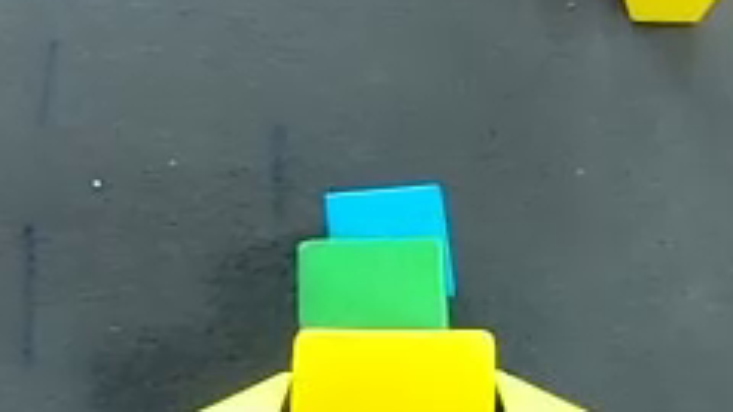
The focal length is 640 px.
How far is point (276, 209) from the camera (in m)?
0.195
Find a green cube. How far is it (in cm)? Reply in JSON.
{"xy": [355, 279], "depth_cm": 12.8}
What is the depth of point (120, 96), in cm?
20.8
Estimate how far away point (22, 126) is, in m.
0.201
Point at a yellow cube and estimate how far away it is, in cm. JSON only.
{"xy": [392, 401], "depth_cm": 8.9}
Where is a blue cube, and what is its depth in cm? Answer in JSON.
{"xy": [383, 209], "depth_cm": 16.5}
